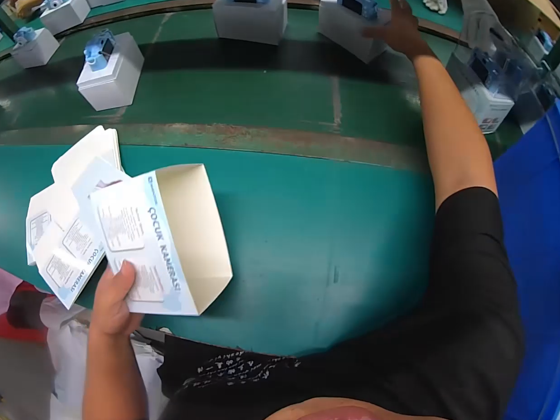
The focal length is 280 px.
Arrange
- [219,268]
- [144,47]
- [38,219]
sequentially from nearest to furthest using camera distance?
[219,268] → [38,219] → [144,47]

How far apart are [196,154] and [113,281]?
0.846 feet

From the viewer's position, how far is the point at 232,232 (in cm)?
41.2

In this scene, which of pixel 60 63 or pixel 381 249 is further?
pixel 60 63

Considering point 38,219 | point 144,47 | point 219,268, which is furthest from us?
point 144,47

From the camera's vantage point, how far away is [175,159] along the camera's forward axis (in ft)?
1.43

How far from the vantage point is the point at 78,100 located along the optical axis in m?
0.50

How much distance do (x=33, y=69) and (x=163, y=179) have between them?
797 millimetres

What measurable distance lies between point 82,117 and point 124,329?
465 millimetres

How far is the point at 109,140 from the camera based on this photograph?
1.412 ft

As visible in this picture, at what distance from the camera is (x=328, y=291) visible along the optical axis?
0.39 metres

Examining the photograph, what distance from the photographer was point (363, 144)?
1.503 ft

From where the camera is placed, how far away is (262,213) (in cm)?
41.5

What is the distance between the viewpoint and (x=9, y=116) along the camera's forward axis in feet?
1.59

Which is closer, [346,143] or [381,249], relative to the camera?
[381,249]

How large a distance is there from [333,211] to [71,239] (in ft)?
1.37

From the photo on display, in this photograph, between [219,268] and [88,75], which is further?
[88,75]

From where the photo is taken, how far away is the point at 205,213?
32.5 centimetres

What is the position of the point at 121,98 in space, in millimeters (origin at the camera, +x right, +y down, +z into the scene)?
(-303, -223, 450)

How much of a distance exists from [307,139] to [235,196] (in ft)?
0.51

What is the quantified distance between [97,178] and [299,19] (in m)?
0.57

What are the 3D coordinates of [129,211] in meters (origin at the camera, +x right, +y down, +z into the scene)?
(-0.142, 0.003, 0.238)

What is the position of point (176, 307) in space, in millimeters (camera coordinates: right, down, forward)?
(-100, 99, 253)
